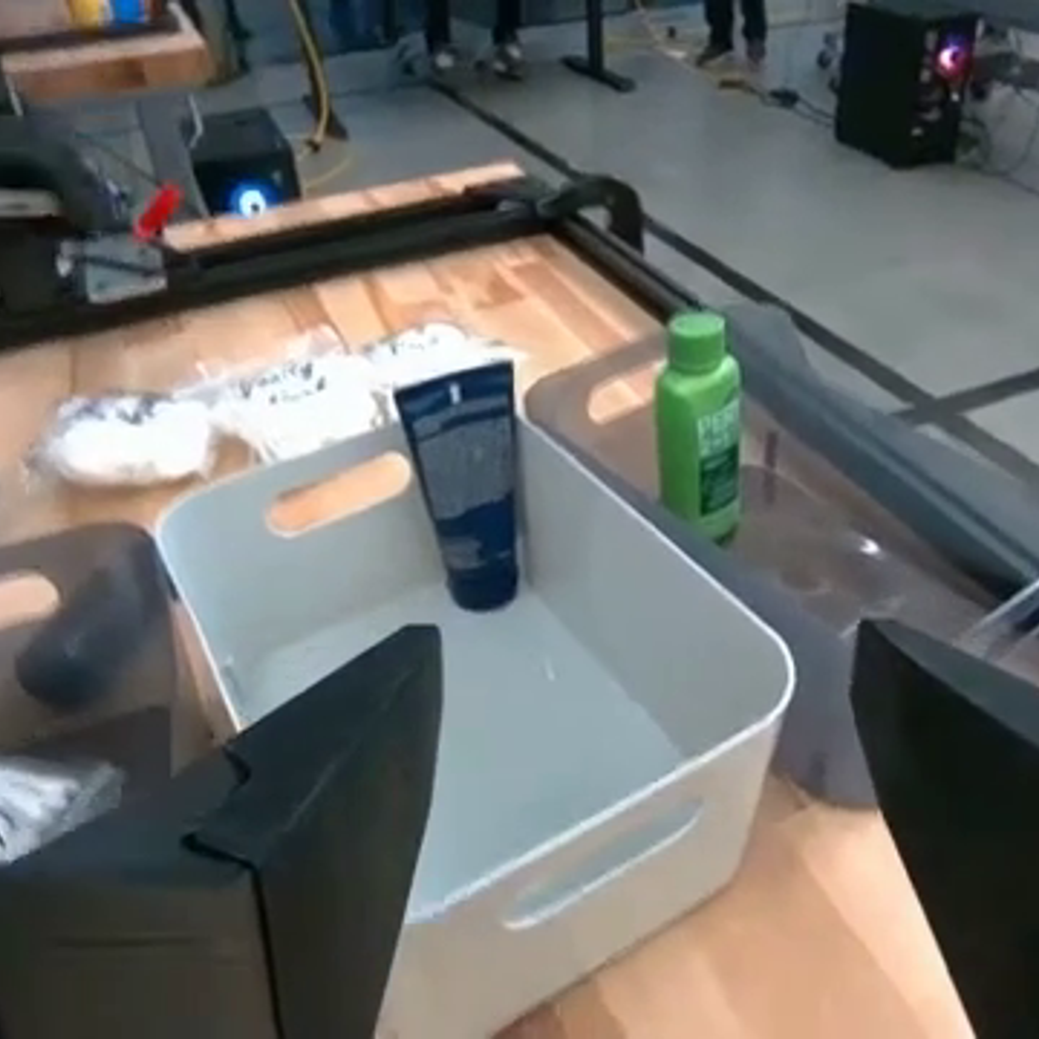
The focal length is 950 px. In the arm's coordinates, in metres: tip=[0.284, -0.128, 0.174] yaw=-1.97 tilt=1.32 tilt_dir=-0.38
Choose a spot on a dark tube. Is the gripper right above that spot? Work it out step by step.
Dark tube: pixel (468, 492)
Spot straight below the gripper: below the image
Error right in the image ≈ -0.061 m
Error up in the image ≈ 0.220 m
Image right, in the arm's axes = (cos(yaw), sin(yaw)) = (cos(-1.97), sin(-1.97)) = (-0.389, -0.921)
Image up, in the arm's axes = (-sin(yaw), cos(yaw)) = (0.921, -0.389)
Move = error right × image right + error up × image up = -0.061 × (-0.389, -0.921) + 0.220 × (0.921, -0.389) = (0.226, -0.029) m
New position = tip + move = (0.284, -0.128) + (0.226, -0.029) = (0.510, -0.157) m
Length of the move = √(0.226² + (-0.029)²) = 0.228 m
Lined up (within 0.02 m)? 0.228 ≥ 0.02, so no
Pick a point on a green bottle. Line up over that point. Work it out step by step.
Green bottle: pixel (699, 425)
Spot straight below the gripper: below the image
Error right in the image ≈ 0.030 m
Error up in the image ≈ 0.254 m
Image right, in the arm's axes = (cos(yaw), sin(yaw)) = (cos(-1.97), sin(-1.97)) = (-0.389, -0.921)
Image up, in the arm's axes = (-sin(yaw), cos(yaw)) = (0.921, -0.389)
Move = error right × image right + error up × image up = 0.030 × (-0.389, -0.921) + 0.254 × (0.921, -0.389) = (0.222, -0.126) m
New position = tip + move = (0.284, -0.128) + (0.222, -0.126) = (0.506, -0.254) m
Length of the move = √(0.222² + (-0.126)²) = 0.255 m
Lined up to begin with (within 0.02 m)? 0.255 ≥ 0.02, so no
